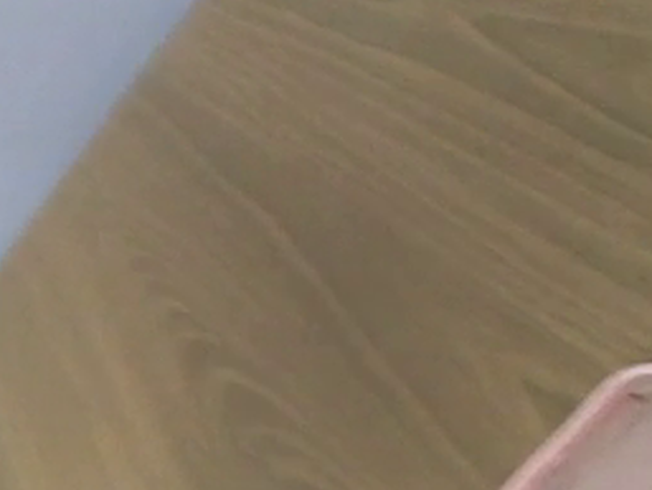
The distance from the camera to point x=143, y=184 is 48.4 cm.
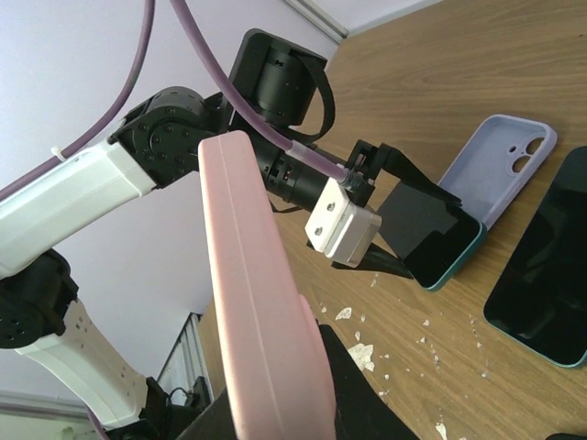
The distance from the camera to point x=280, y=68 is 27.4 cm.
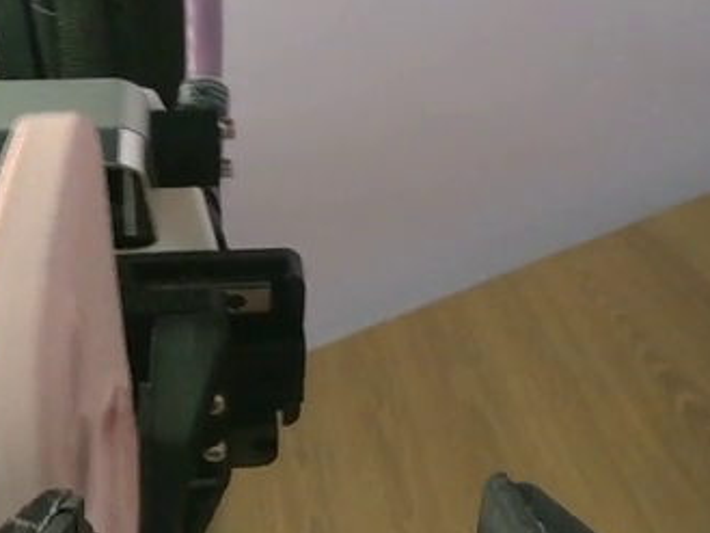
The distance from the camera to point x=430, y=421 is 68.1 cm.
